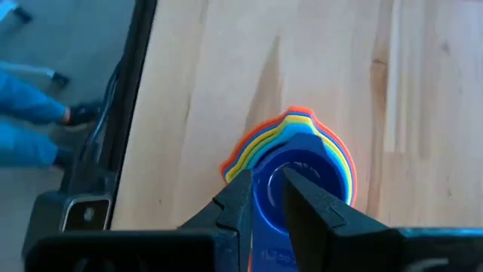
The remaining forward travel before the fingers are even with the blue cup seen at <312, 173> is 3.8 cm.
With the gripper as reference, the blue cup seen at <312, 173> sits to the right.
